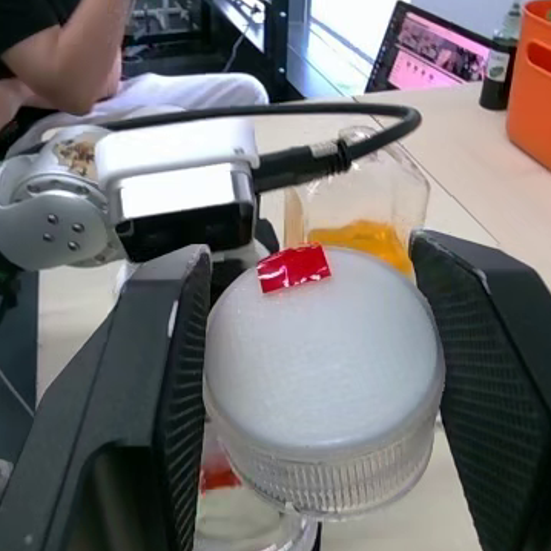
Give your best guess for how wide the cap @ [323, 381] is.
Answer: 3.4 cm.
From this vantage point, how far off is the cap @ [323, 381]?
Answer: 8.2 cm.
